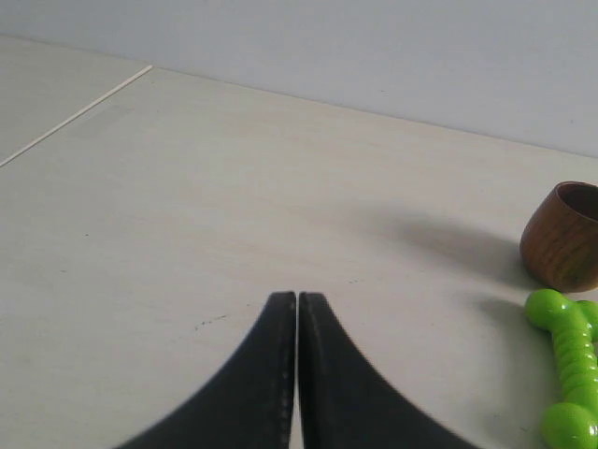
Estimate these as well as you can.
Which one is closer to the lens, the spot at (500,243) or the spot at (172,282), in this image?

That's the spot at (172,282).

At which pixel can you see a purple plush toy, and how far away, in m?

This image doesn't seem to have a purple plush toy in it.

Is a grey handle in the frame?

No.

Does the wooden cup appear closer to the camera than the spot at (116,166) in this picture?

Yes.

how far away is the green bone toy from the camera in this shot

0.310 meters, roughly.

